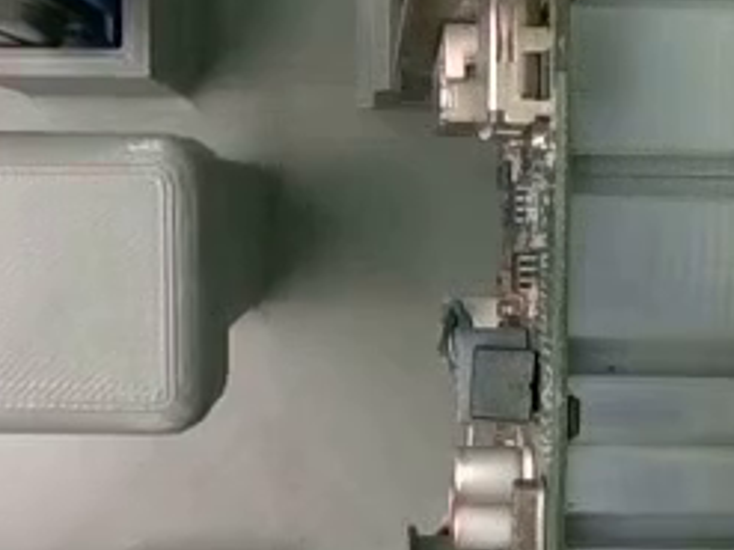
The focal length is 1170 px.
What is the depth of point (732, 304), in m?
0.256
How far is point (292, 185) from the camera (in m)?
0.248
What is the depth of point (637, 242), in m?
0.255
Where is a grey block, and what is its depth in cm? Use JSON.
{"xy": [126, 239], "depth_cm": 10.9}
